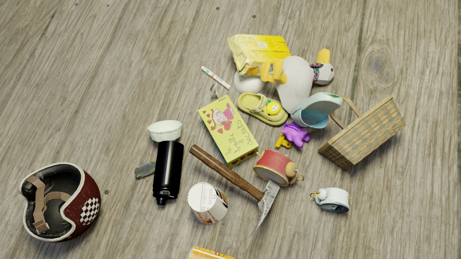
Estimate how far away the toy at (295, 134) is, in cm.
108.2
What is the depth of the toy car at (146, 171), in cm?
112.7
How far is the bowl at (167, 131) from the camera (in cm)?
114.0
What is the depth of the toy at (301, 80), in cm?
111.5
